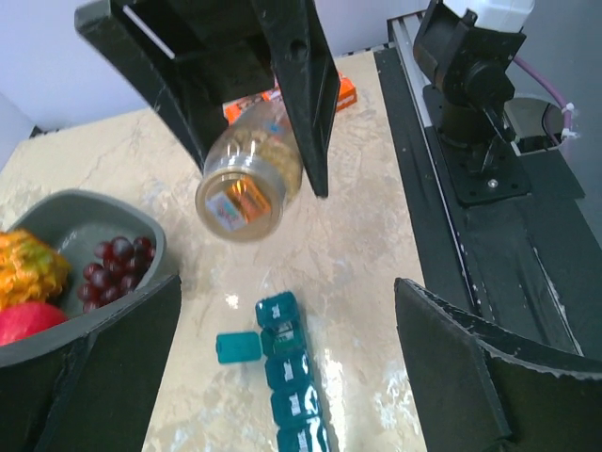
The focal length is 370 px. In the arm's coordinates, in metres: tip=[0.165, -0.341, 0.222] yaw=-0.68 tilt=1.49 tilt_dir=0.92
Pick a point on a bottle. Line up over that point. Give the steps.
Bottle: at (254, 165)
Where the gripper would land: (371, 398)
Error right in the picture ≈ -0.007 m
Error up in the picture ≈ 0.047 m
Picture right, in the arm's axes = (cos(yaw), sin(yaw)) = (cos(-0.68), sin(-0.68)) = (0.778, -0.629)
Picture up, in the arm's axes = (-sin(yaw), cos(yaw)) = (0.629, 0.778)
Move = error right × picture right + error up × picture up = -0.007 × (0.778, -0.629) + 0.047 × (0.629, 0.778) = (0.024, 0.041) m
New position = tip + move = (0.165, -0.341) + (0.024, 0.041) = (0.189, -0.300) m
Length of the move = √(0.024² + 0.041²) = 0.048 m
Lined up before the move (within 0.02 m)? 0.048 ≥ 0.02, so no
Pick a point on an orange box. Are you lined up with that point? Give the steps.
Orange box: at (348, 94)
Where the gripper would land: (371, 398)
Error right in the picture ≈ 0.017 m, after correcting for the viewing angle (in raw pixels, the point is left of the landing spot)
Error up in the picture ≈ 0.383 m
Picture right, in the arm's axes = (cos(yaw), sin(yaw)) = (cos(-0.68), sin(-0.68)) = (0.778, -0.629)
Picture up, in the arm's axes = (-sin(yaw), cos(yaw)) = (0.629, 0.778)
Move = error right × picture right + error up × picture up = 0.017 × (0.778, -0.629) + 0.383 × (0.629, 0.778) = (0.254, 0.287) m
New position = tip + move = (0.165, -0.341) + (0.254, 0.287) = (0.419, -0.054) m
Length of the move = √(0.254² + 0.287²) = 0.383 m
Lined up (within 0.02 m)? 0.383 ≥ 0.02, so no
